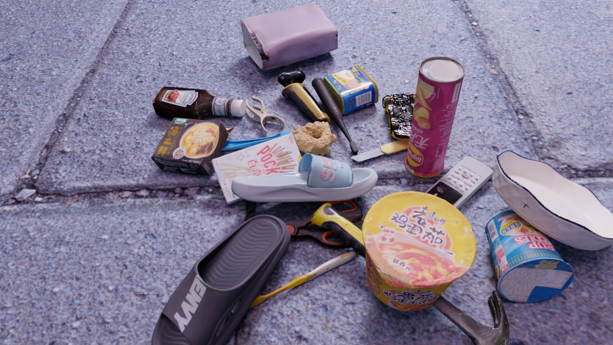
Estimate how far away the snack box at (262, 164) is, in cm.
80.0
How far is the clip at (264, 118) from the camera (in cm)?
92.6
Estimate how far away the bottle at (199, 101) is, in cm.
95.7
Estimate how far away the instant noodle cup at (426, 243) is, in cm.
57.9
